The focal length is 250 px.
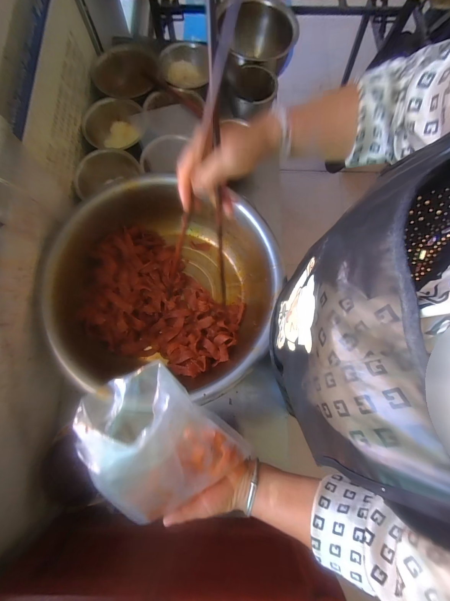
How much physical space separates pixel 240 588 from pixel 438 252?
0.60m

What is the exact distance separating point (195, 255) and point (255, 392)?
0.45m

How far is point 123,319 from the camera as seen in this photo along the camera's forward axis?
0.66 metres

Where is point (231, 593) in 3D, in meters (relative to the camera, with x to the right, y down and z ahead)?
(0.011, 0.496, 0.422)

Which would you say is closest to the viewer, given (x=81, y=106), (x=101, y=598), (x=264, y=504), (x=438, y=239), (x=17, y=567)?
(x=438, y=239)

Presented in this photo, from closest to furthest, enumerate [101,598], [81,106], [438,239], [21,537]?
[438,239], [101,598], [21,537], [81,106]

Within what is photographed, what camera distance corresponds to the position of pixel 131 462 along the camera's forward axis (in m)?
0.24

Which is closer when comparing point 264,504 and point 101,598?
point 264,504

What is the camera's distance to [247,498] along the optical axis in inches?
13.83

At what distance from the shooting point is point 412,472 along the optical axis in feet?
0.50

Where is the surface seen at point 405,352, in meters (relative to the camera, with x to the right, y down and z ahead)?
(0.104, 0.030, 0.143)

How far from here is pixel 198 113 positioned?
80.6 cm

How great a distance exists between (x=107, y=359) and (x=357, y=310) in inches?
24.80

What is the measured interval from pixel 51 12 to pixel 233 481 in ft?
3.77

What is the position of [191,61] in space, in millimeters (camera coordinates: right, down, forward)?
(-120, -856, 893)

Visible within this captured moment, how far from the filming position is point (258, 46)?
0.93m

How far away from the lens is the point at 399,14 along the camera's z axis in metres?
1.00

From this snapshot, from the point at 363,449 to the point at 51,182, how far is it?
2.592ft

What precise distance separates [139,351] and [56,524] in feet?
1.34

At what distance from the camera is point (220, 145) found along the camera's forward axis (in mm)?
284

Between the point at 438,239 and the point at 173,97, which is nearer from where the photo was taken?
the point at 438,239

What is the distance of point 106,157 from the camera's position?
2.462ft
